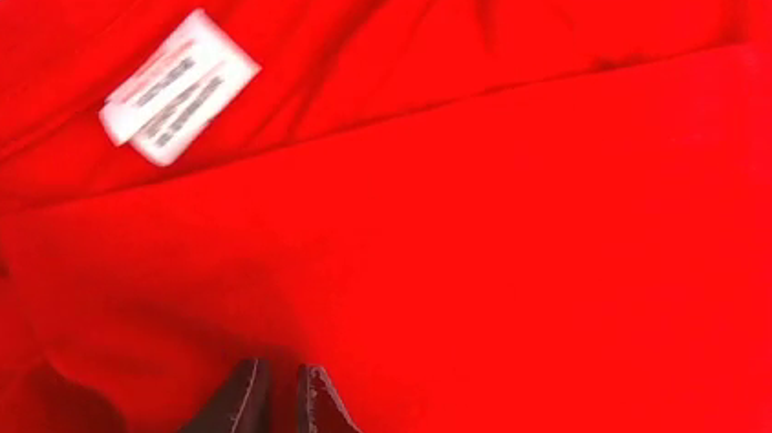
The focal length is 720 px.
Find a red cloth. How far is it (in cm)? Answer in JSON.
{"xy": [547, 176], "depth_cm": 15.8}
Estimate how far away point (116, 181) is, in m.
0.143
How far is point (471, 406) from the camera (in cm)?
16.3
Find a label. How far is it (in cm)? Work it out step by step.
Location: (196, 73)
Edges: (129, 141), (229, 40)
Size in the image = √((229 − 129)² + (141 − 40)²) = 142 px
Actual size ≈ 2.8 cm
Depth = focal length × actual size ÷ size in the image = 720 × 2.8 ÷ 142 = 14.2 cm
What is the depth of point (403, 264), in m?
0.155
